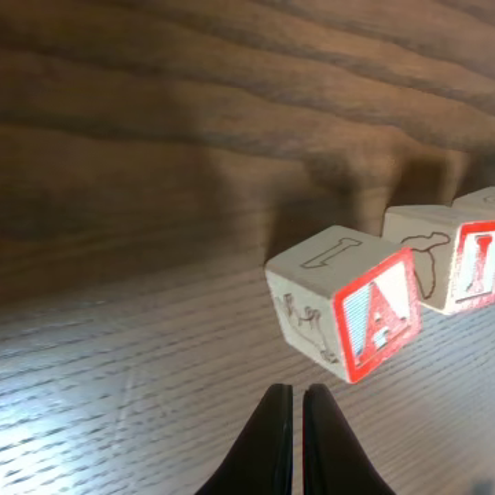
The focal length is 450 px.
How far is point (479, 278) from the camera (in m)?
0.145
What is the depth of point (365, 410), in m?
0.176
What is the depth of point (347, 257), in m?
0.120
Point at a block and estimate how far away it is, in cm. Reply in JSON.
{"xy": [341, 281], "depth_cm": 11.1}
